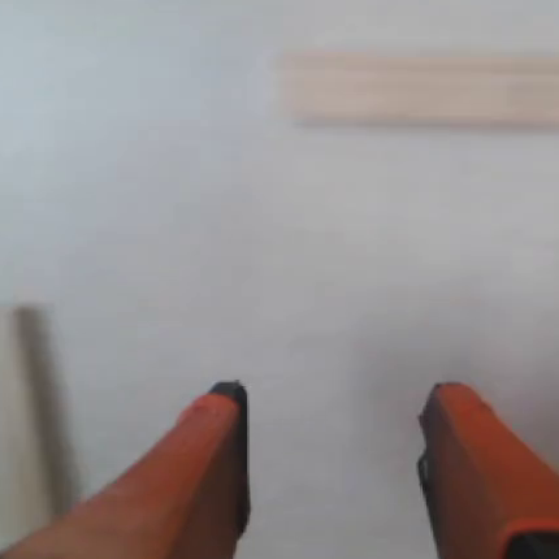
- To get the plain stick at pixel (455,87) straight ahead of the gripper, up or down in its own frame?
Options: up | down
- up
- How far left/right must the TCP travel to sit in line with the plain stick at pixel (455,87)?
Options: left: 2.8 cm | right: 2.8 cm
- right: 2.8 cm
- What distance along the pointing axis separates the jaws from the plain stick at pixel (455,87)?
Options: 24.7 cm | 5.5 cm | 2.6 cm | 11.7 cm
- 5.5 cm
